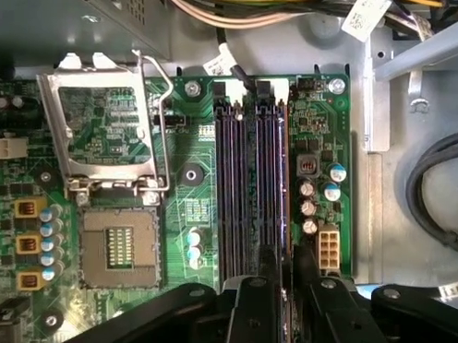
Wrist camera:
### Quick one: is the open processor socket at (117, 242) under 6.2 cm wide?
Yes.

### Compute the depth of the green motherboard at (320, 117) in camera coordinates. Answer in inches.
It's 7.2 in away.

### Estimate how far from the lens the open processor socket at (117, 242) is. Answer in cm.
I'd estimate 18.5 cm.

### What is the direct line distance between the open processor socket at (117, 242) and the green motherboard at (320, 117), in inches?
Around 4.8 in.

